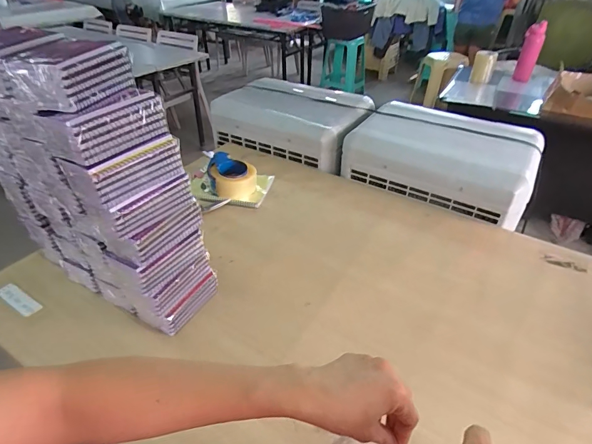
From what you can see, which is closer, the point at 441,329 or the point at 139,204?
the point at 139,204

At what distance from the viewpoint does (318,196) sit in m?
1.08

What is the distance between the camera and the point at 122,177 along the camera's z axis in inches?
19.78

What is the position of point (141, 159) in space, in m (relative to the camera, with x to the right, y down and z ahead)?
(-0.213, -0.086, 0.517)

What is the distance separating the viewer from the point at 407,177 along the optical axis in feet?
3.46

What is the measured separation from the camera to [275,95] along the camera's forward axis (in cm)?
142.3

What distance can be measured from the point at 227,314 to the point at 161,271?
18.5 cm

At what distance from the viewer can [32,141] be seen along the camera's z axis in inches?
21.42

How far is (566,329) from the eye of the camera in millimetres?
702

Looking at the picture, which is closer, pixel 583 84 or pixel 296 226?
pixel 296 226

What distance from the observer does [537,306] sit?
74.5cm

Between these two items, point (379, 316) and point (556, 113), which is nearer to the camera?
point (379, 316)

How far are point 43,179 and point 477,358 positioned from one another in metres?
0.78

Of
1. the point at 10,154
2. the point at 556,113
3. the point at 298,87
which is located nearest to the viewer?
the point at 10,154

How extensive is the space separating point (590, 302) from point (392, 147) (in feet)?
1.87

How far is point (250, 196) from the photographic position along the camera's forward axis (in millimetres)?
1049

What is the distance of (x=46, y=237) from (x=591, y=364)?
1.06m

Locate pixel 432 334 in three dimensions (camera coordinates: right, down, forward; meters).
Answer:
(0.247, 0.205, 0.683)

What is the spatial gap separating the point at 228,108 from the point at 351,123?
491 mm

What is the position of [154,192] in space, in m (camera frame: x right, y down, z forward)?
(-0.207, -0.043, 0.548)

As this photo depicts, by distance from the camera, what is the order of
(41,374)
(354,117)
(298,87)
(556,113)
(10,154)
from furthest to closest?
(556,113) → (298,87) → (354,117) → (10,154) → (41,374)

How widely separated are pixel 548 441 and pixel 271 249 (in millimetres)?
598

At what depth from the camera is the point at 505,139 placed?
108.4 centimetres
